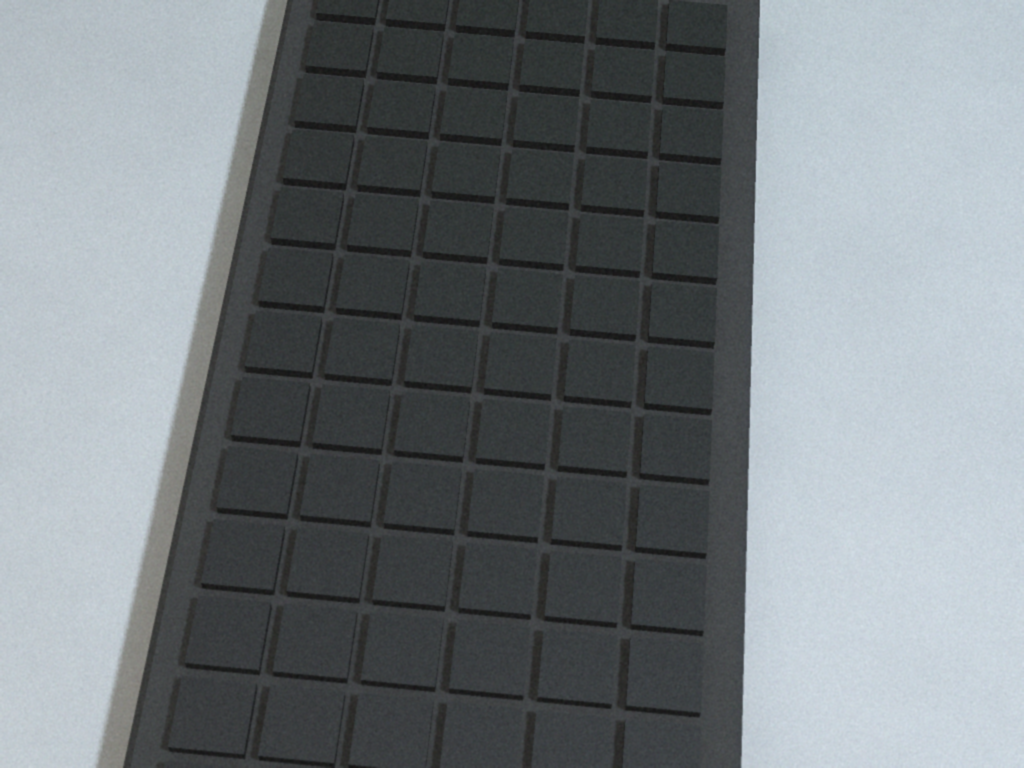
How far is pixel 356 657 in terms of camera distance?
0.393 m

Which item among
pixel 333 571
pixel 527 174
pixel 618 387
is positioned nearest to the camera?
pixel 333 571

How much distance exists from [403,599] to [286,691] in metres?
0.033

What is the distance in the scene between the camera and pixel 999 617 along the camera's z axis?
41.7 centimetres

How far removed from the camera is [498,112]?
0.471 metres

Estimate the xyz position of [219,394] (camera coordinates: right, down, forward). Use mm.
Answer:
(-69, 2, 427)

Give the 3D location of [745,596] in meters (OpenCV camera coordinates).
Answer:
(0.052, 0.048, 0.405)

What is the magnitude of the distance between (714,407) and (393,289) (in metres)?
0.083

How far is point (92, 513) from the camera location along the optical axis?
42.5 cm

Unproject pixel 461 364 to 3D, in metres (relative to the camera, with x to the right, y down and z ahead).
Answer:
(-0.012, -0.005, 0.430)

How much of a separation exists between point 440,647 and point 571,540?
1.51 inches

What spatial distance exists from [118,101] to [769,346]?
0.188 metres

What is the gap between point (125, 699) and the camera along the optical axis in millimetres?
401

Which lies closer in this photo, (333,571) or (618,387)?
(333,571)

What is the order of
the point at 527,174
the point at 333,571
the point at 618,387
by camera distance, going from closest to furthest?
1. the point at 333,571
2. the point at 618,387
3. the point at 527,174

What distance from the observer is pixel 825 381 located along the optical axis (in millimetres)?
450

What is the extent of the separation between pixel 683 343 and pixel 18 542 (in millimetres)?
164

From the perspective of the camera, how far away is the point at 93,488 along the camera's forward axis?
0.429m

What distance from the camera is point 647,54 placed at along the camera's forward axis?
484mm

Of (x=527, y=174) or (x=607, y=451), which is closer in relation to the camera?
(x=607, y=451)

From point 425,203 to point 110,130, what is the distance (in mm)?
93

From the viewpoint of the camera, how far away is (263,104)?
1.617 ft
